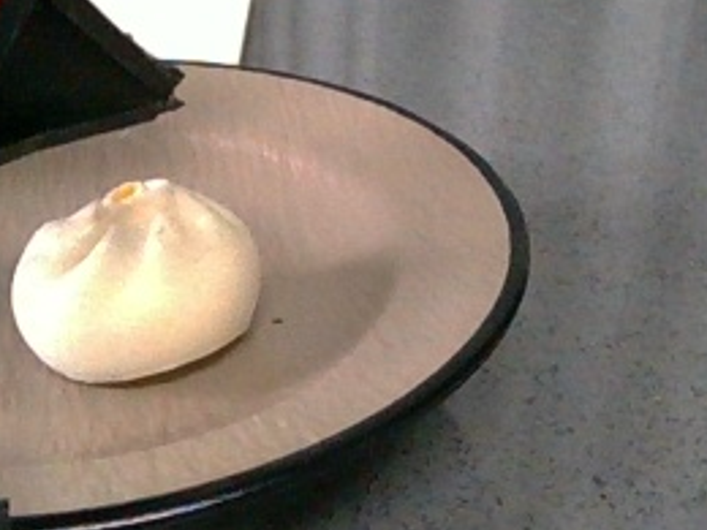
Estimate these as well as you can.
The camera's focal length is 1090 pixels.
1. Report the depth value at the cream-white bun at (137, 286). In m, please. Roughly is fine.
0.24 m.
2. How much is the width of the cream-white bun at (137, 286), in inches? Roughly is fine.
2 in.
